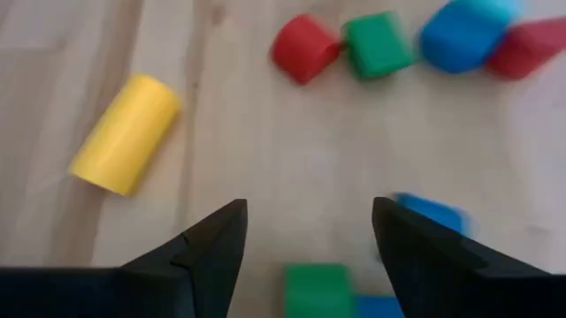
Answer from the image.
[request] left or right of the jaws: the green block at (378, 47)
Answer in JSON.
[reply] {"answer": "right"}
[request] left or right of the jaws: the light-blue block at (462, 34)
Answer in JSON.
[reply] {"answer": "right"}
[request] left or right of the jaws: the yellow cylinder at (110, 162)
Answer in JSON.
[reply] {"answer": "left"}
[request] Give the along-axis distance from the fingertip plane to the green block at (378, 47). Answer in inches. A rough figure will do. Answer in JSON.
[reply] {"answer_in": 3}
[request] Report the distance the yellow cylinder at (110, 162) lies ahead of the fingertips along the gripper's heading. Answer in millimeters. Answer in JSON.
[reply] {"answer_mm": 36}
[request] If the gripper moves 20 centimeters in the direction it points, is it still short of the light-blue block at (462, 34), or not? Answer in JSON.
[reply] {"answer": false}
